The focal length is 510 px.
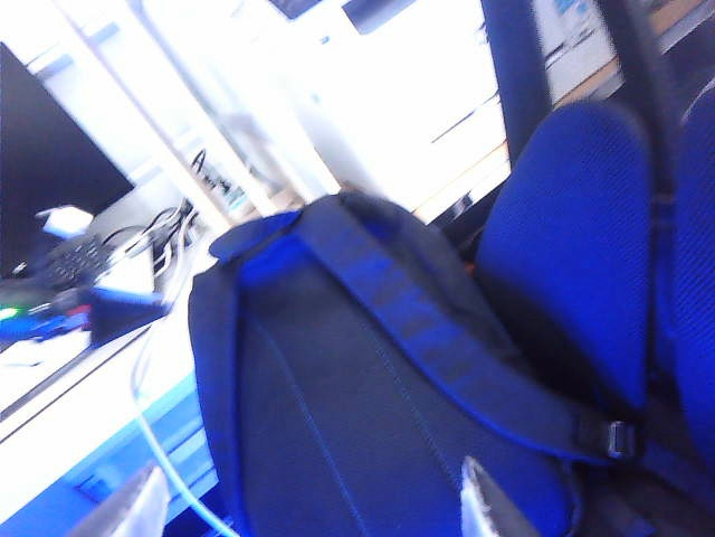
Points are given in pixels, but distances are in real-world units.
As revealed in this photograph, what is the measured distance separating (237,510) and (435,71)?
55.8 cm

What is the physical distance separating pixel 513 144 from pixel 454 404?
27.7 cm

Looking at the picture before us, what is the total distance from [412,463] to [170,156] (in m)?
0.48

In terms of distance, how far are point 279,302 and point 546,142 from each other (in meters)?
0.32

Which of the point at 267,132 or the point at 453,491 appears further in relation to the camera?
the point at 267,132

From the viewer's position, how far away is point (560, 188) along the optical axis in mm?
411

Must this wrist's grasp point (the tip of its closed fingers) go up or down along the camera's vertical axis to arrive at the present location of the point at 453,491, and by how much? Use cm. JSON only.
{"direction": "down", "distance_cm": 16.6}

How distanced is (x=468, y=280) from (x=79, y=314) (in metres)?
0.38

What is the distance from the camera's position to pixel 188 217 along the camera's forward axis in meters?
1.03

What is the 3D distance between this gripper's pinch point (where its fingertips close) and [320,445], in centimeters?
42.4

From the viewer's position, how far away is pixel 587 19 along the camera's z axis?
70.6 centimetres

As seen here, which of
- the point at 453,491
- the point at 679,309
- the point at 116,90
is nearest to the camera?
the point at 679,309

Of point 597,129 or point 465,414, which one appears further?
point 465,414

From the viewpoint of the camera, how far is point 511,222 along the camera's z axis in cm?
47.7

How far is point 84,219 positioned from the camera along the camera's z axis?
0.50 metres

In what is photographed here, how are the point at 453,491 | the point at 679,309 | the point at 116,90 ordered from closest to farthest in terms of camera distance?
the point at 679,309 < the point at 453,491 < the point at 116,90

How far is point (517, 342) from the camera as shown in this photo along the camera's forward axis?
0.56 metres

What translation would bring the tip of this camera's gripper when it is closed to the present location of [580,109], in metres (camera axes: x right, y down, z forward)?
(0.168, -0.153, 0.280)

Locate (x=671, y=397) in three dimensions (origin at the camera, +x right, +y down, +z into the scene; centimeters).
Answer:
(28.3, 12.0, 46.9)

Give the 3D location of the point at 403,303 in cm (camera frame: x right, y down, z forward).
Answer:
(4.0, 3.6, 50.2)

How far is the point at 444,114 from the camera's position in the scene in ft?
2.20

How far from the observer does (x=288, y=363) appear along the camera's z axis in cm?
53.2

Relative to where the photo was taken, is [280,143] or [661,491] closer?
[661,491]

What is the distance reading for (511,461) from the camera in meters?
0.47

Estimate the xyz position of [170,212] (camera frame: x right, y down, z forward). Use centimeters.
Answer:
(-42.4, -12.0, 111.6)

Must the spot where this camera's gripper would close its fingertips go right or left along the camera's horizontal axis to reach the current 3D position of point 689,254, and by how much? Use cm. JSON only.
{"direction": "right", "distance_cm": 21.6}

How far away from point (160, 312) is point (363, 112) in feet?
1.10
